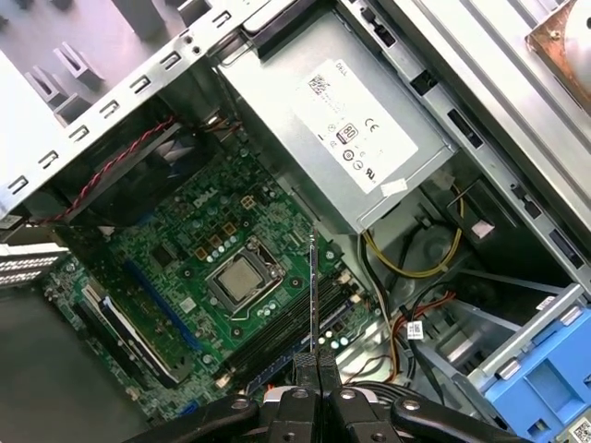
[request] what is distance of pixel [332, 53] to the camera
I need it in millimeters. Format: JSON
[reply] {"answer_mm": 222}
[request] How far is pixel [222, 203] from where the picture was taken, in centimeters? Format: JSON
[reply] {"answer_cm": 35.3}
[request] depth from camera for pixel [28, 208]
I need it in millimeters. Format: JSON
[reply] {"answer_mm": 214}
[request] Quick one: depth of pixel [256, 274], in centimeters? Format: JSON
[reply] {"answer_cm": 35.4}
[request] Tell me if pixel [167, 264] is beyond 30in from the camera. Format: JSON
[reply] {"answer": false}
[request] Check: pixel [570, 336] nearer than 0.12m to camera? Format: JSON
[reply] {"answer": false}
